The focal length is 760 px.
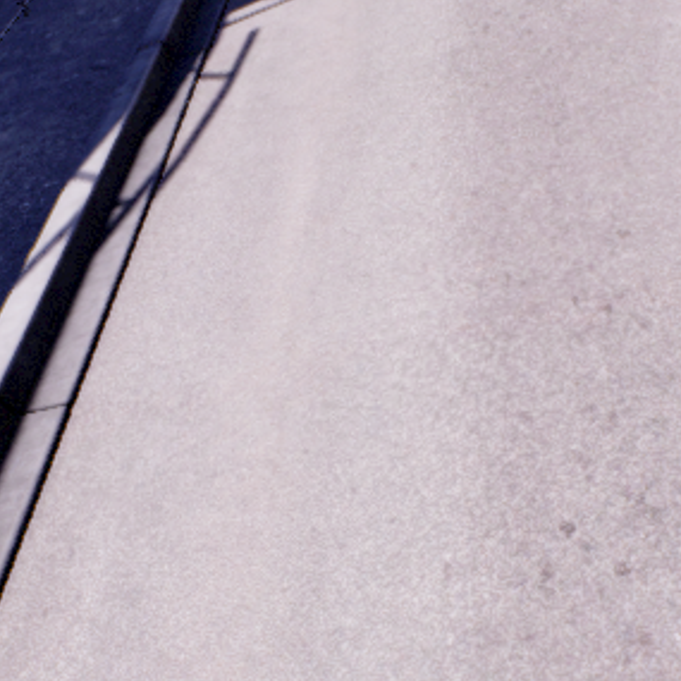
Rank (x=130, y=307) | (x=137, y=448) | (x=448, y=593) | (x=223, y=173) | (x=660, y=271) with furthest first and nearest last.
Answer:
(x=223, y=173) → (x=130, y=307) → (x=137, y=448) → (x=660, y=271) → (x=448, y=593)

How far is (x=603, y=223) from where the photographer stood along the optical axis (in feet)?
14.4

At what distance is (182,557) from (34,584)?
0.91m

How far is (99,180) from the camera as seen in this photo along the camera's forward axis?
22.1ft

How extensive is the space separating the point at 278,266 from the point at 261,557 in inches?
90.4

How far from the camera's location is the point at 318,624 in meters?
3.17

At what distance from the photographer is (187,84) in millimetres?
8037

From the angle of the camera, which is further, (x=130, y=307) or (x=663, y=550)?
(x=130, y=307)

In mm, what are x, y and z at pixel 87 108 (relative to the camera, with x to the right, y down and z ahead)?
(-2884, -2549, 9250)

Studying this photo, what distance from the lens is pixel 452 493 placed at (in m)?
3.42

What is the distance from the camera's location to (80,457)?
460cm

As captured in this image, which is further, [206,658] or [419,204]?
[419,204]

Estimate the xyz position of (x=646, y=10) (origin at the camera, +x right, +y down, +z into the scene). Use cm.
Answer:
(219, -229, 585)

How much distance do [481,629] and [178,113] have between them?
6.08 meters

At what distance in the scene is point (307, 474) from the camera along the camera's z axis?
383 centimetres

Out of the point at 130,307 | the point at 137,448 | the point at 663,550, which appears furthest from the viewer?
the point at 130,307

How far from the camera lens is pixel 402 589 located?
3150 millimetres

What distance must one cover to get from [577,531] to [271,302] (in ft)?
8.59

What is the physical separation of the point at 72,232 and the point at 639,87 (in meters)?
4.20

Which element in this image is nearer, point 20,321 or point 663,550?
point 663,550

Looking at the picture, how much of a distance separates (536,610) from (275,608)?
1159 millimetres

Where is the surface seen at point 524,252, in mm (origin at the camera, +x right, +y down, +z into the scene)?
(1046, -465, 4446)

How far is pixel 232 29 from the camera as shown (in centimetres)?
887
